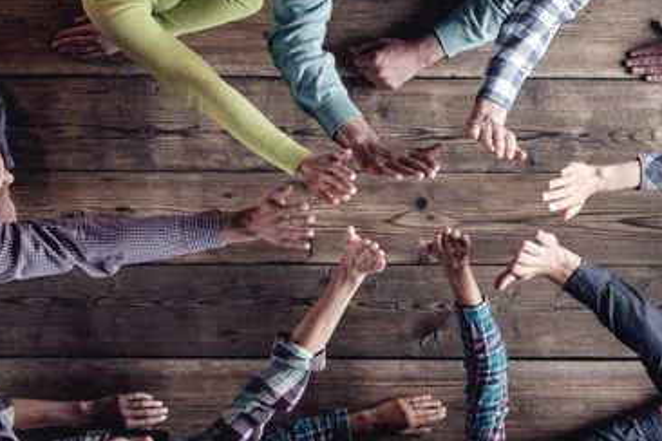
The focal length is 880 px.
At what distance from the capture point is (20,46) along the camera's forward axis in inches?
97.6

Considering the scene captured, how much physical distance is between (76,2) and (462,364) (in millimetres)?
1460

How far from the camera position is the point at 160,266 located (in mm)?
2445

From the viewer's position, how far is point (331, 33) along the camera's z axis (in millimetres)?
2422

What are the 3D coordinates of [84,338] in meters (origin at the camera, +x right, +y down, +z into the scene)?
(-0.67, 0.32, 2.46)

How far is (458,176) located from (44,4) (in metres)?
1.24

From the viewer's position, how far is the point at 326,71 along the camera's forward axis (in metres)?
2.20

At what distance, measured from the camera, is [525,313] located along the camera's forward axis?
93.2 inches

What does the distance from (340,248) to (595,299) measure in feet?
2.28

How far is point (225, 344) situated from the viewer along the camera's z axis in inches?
96.5

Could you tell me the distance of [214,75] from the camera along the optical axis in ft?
7.07

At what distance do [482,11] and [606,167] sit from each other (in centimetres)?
52

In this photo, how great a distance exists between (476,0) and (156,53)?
2.72 ft

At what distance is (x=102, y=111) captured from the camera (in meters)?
2.46

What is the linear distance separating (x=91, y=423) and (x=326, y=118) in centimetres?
105

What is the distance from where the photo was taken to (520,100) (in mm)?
2364

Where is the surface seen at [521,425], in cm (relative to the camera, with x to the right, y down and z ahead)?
(52, 56, 237)

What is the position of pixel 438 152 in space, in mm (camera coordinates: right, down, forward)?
(288, -182, 2327)
